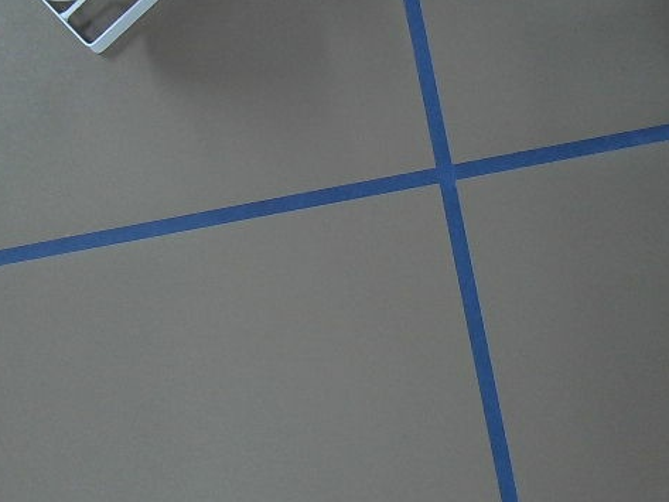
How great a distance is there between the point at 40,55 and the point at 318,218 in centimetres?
21.1

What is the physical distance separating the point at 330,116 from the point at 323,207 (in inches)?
2.26

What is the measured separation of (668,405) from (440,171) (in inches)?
7.75

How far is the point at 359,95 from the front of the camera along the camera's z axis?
16.31 inches

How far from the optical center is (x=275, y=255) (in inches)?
16.28

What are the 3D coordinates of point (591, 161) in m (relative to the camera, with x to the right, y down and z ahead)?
(0.158, -0.055, 0.407)

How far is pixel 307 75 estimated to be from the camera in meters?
0.416

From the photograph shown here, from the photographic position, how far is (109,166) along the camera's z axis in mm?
420

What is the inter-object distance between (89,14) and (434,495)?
0.373 metres

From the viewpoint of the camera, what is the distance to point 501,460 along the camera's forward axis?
40.4 cm

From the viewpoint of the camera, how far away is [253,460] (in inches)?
16.16

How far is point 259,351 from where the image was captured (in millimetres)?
412

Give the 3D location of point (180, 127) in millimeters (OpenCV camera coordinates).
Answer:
(-99, -79, 418)

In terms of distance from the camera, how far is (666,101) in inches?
16.00

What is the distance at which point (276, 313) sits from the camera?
16.24 inches

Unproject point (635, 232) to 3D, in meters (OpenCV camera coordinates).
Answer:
(0.184, -0.011, 0.405)

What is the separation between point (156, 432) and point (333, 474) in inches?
4.49

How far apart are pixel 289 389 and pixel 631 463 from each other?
0.212 m
